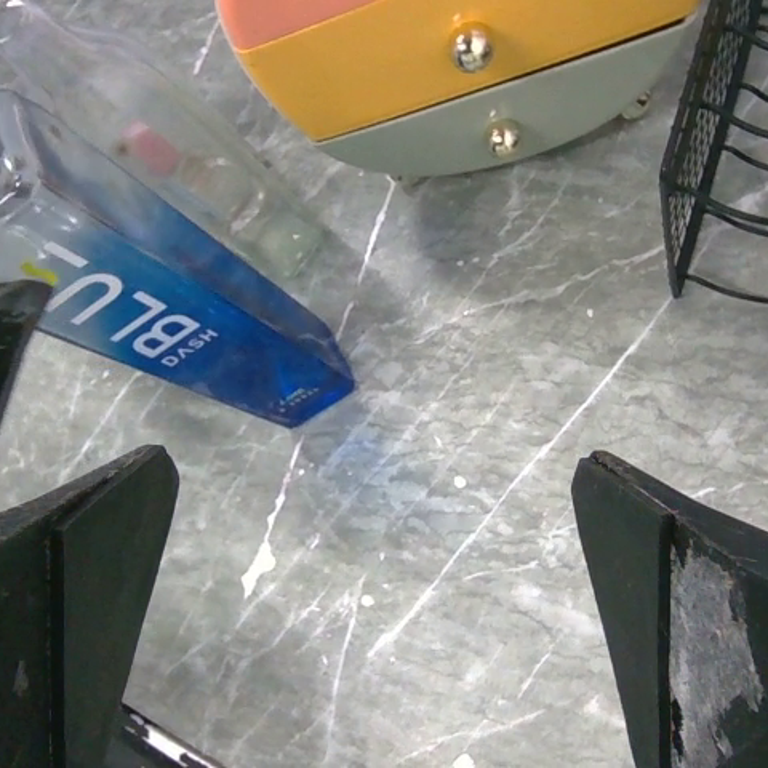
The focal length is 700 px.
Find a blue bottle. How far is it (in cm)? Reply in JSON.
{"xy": [16, 207], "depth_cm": 23.3}
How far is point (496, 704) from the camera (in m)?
0.393
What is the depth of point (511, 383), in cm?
43.4
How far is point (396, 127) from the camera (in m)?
0.403
